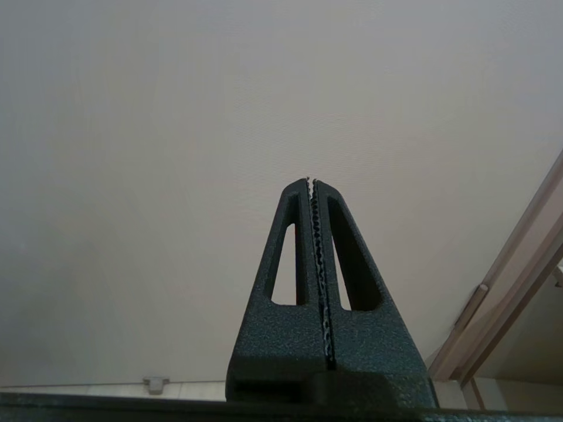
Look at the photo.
Comparing the point at x=429, y=132 with the point at x=516, y=223, the nearer to the camera is the point at x=429, y=132.
The range from the camera to the point at x=427, y=251 is 611 millimetres.
Looking through the camera, the point at x=427, y=161 is about 512 millimetres away.
